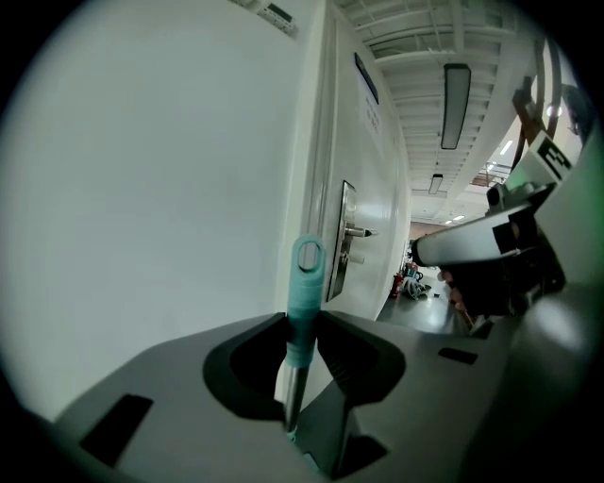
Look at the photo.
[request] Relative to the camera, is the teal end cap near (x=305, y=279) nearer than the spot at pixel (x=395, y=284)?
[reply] Yes
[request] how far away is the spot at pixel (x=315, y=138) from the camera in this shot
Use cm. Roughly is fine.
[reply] Close to 21 centimeters.
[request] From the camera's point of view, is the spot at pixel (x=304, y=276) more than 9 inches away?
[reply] No
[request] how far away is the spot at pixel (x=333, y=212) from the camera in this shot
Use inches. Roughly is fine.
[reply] Approximately 13 inches.
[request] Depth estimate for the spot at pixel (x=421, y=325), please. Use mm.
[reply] Roughly 1460 millimeters from the viewpoint.
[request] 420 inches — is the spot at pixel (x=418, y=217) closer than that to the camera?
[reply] Yes
